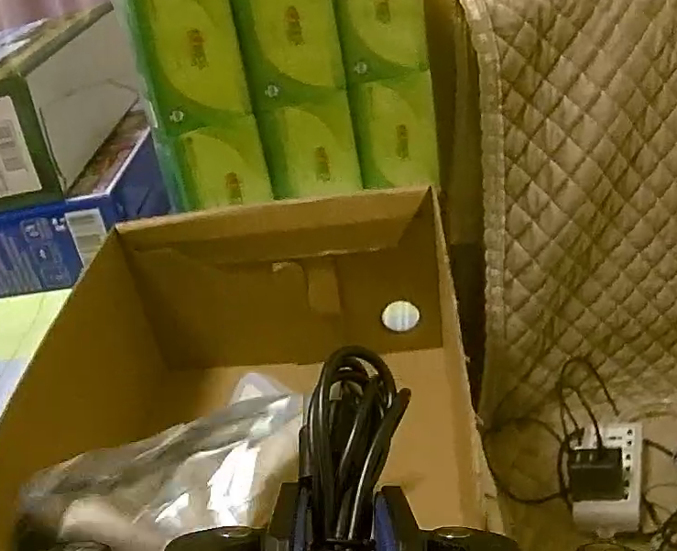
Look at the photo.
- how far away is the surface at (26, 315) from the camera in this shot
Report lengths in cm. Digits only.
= 60.2
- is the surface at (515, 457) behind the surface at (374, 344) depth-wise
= yes
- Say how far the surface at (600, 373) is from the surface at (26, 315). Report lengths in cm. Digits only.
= 65.6
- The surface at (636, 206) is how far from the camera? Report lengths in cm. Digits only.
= 70.5
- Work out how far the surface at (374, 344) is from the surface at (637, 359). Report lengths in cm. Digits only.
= 46.7
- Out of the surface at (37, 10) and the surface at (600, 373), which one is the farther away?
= surface at (37, 10)
